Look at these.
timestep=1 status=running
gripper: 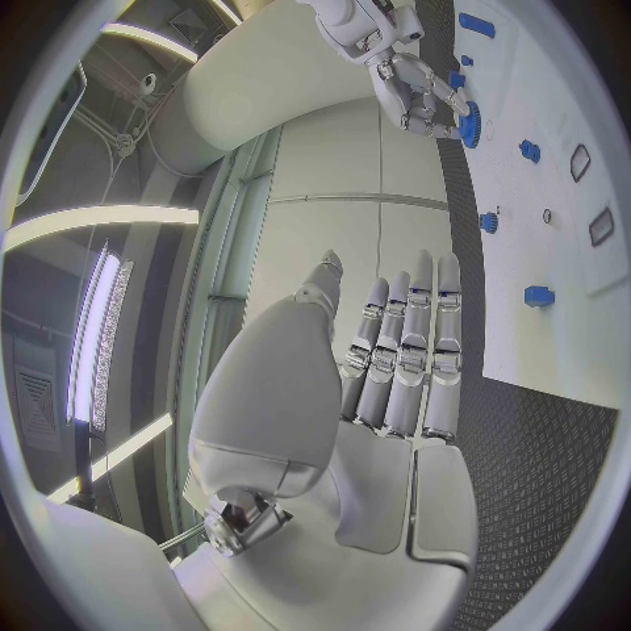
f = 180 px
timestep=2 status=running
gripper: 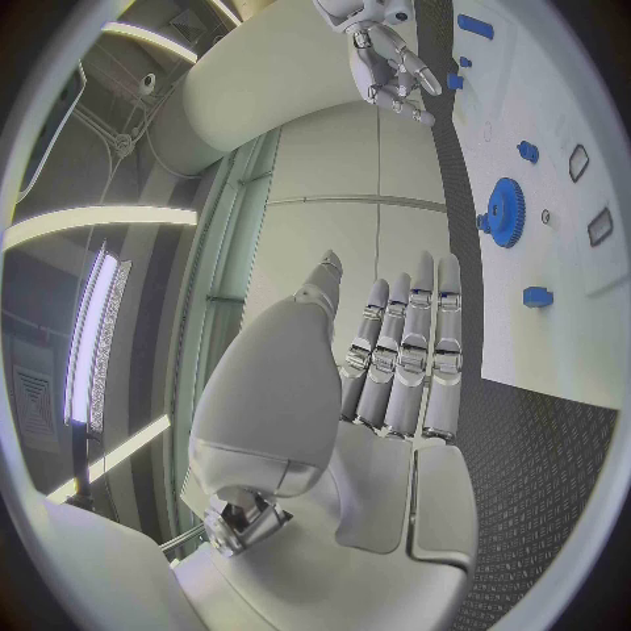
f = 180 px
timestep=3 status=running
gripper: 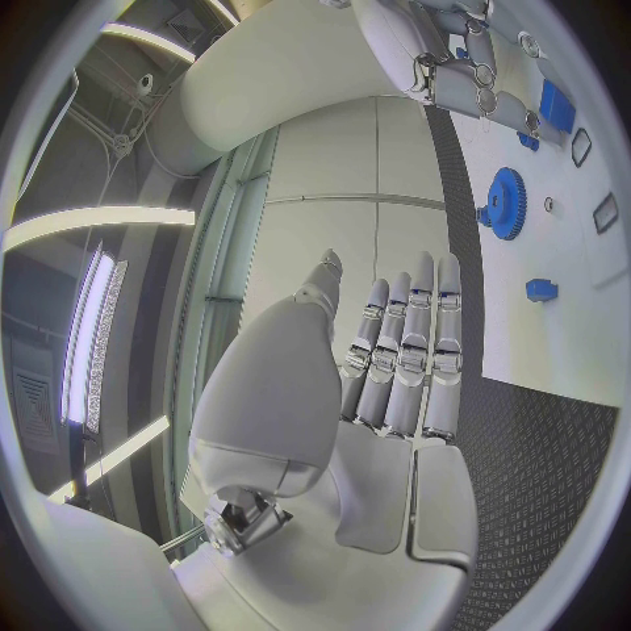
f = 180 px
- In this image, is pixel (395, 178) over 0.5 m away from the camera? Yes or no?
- yes
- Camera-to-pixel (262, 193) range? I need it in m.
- 1.637 m
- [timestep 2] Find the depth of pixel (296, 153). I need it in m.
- 1.261 m
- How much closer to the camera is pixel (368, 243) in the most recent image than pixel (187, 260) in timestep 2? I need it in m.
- 0.454 m
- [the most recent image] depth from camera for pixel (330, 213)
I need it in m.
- 1.127 m
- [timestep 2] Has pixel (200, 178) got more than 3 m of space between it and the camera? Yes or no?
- no
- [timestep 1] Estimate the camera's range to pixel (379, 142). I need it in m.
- 1.060 m
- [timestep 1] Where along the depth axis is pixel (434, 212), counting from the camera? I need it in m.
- 0.938 m
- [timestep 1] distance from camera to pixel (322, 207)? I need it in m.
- 1.157 m
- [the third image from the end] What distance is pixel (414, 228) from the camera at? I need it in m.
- 0.974 m
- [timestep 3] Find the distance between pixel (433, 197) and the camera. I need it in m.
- 0.942 m
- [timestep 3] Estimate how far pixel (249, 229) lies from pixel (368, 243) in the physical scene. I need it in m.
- 1.250 m
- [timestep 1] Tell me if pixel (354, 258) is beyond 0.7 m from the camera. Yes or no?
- yes
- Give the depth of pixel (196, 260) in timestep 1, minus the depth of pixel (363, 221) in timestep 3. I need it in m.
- 0.536 m
